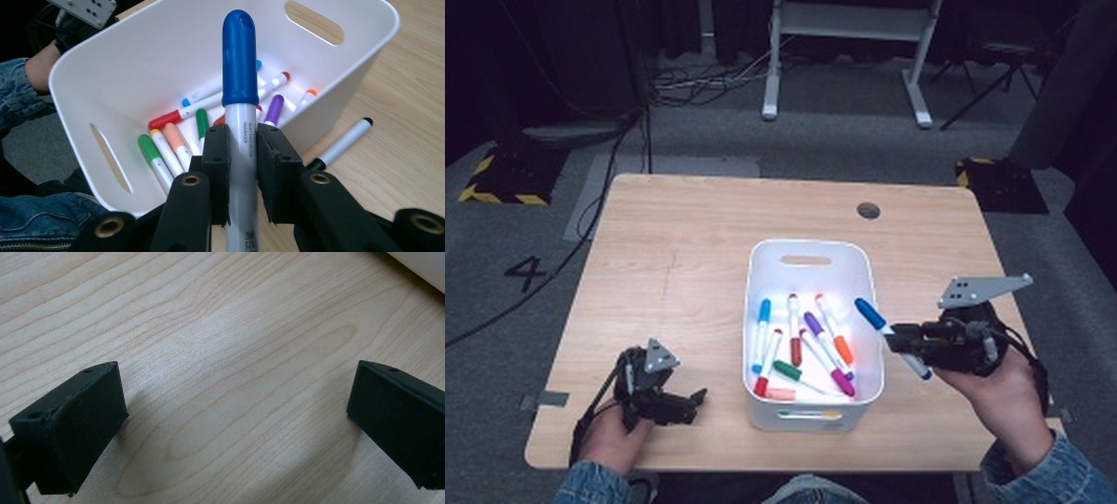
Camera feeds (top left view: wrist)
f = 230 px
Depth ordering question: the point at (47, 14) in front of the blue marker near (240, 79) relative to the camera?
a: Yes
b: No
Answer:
b
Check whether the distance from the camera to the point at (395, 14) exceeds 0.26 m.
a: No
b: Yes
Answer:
a
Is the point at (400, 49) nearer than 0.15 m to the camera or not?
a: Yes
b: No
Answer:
b
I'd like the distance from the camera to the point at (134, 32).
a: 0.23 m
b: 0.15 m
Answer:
a
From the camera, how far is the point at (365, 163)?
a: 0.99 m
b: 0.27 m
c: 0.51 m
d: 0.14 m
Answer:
b
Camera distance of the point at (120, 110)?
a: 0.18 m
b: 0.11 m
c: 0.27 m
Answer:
c
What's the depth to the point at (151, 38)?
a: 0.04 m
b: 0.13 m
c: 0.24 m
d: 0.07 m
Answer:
c
